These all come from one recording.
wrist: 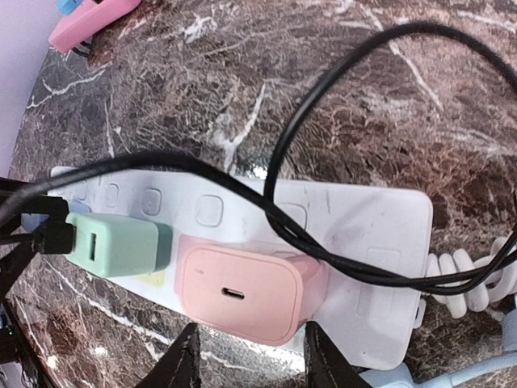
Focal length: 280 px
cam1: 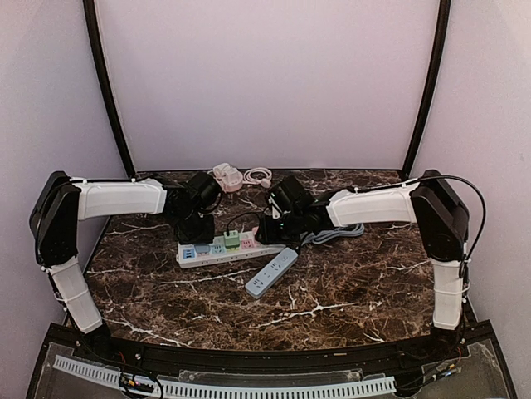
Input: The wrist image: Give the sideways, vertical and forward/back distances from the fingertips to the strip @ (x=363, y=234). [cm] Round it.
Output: right 4, up 3, forward 2
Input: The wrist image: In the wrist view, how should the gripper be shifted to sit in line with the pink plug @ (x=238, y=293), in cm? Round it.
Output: left 0, up 2
